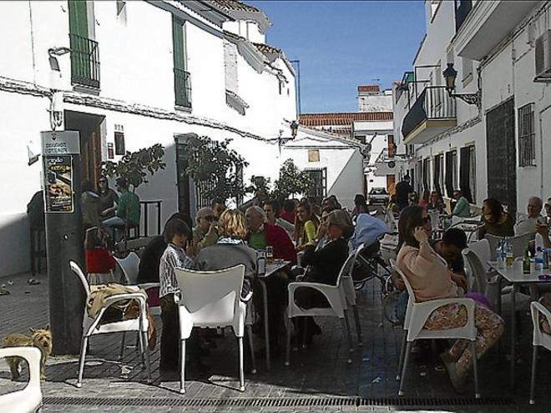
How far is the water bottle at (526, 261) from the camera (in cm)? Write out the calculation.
Edges: (527, 250), (525, 274)
Real size ≈ 18.0 cm
Size in the image = sqrt((527 - 525)^2 + (274 - 250)^2) = 24 px
Focal length ≈ 710 px
Distance from the camera = focal length * real size / size in the image = 710 * 18.0 / 24 = 532.5 cm
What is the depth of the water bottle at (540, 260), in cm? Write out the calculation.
Edges: (539, 247), (539, 271)
Real size ≈ 18.7 cm
Size in the image = 271 - 247 = 24 px
Distance from the camera = focal length * real size / size in the image = 710 * 18.7 / 24 = 553.2 cm
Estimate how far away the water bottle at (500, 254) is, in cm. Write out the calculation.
Edges: (501, 239), (501, 266)
Real size ≈ 22.4 cm
Size in the image = 266 - 239 = 27 px
Distance from the camera = focal length * real size / size in the image = 710 * 22.4 / 27 = 589.0 cm
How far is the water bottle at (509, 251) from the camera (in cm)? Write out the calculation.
Edges: (507, 238), (510, 266)
Real size ≈ 22.4 cm
Size in the image = sqrt((510 - 507)^2 + (266 - 238)^2) = 28 px
Distance from the camera = focal length * real size / size in the image = 710 * 22.4 / 28 = 568.0 cm
